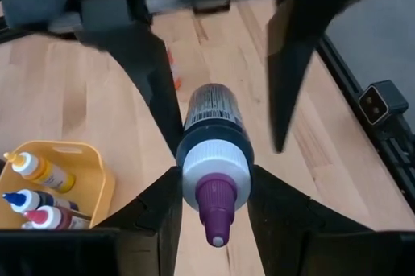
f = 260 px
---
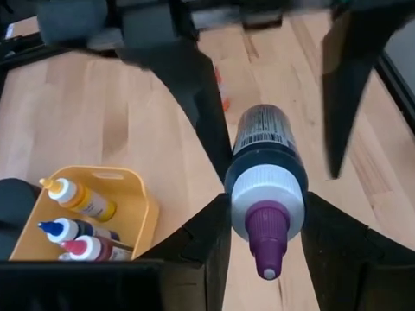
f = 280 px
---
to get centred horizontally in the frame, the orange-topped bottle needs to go right.
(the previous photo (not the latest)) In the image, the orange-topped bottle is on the left.
